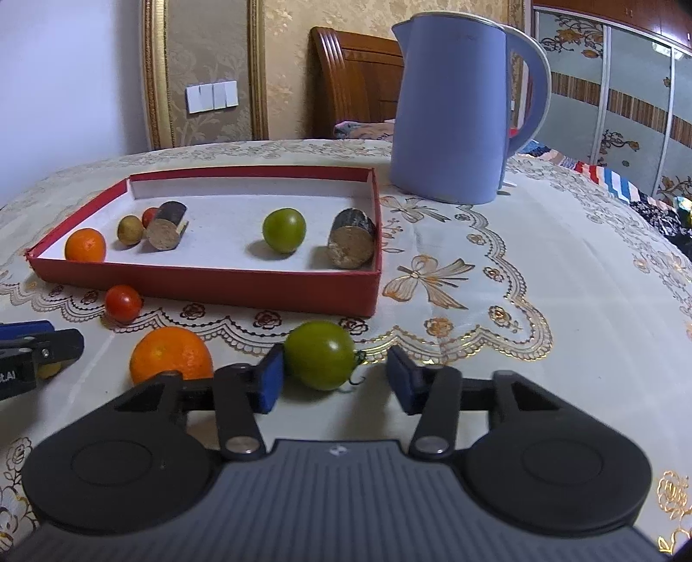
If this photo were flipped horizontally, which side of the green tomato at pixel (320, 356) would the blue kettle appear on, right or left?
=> Left.
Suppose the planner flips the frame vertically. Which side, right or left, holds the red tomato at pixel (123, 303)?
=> Left.
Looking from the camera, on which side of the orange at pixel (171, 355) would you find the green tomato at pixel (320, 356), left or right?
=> Right.
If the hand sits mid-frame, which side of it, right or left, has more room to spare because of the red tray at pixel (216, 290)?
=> Right.
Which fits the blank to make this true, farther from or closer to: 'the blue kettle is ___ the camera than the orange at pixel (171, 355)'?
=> Farther from.
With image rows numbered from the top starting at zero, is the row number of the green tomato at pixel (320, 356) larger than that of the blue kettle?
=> Yes.
